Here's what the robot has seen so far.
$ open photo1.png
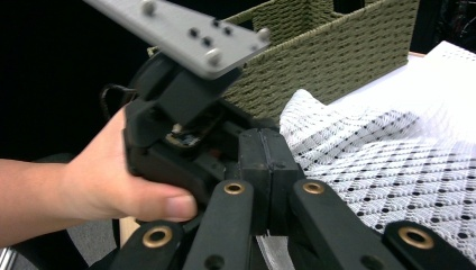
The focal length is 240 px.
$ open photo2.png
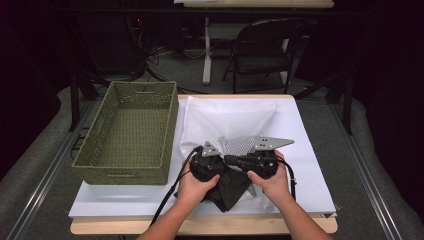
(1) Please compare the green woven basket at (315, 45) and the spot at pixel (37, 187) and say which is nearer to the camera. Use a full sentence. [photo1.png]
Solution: Comparing the green woven basket at (315, 45) and the spot at pixel (37, 187), the smaller distance from the camera belongs to the spot at pixel (37, 187).
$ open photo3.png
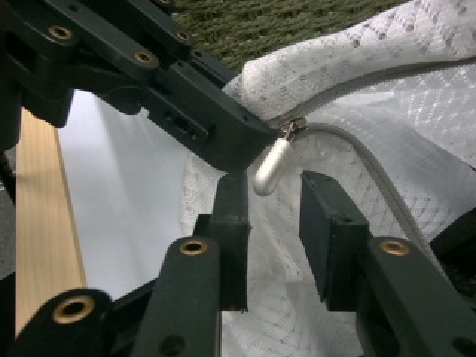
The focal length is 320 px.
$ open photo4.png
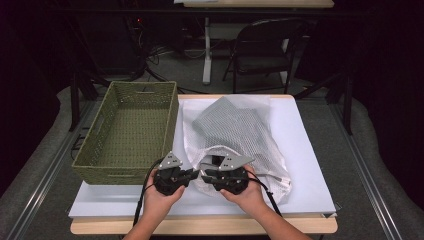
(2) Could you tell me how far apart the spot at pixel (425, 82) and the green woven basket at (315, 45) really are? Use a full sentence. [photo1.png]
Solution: The spot at pixel (425, 82) and the green woven basket at (315, 45) sit about 7.3 in from each other.
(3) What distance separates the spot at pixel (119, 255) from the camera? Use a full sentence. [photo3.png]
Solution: The camera sees the spot at pixel (119, 255) at a depth of 7.9 in.
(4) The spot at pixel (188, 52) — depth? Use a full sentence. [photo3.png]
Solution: The spot at pixel (188, 52) is at a depth of 4.9 in.
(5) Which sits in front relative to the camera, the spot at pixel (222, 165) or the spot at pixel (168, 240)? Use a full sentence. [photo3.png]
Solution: Of the spot at pixel (168, 240) and the spot at pixel (222, 165), the one nearer the lens is the spot at pixel (222, 165).
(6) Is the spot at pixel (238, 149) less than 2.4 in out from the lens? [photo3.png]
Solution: No
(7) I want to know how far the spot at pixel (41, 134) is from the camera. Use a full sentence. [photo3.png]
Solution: The depth of the spot at pixel (41, 134) is 11.9 in.
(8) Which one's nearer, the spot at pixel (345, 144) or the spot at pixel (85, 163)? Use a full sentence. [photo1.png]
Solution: The spot at pixel (345, 144) and the spot at pixel (85, 163) differ in depth, and the closer of them is the spot at pixel (85, 163).
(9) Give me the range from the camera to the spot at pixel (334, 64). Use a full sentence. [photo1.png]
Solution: Seen from the camera, the spot at pixel (334, 64) lies at a depth of 13.7 in.
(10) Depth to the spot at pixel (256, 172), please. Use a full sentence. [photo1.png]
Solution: The spot at pixel (256, 172) has a depth from the camera of 3.1 in.
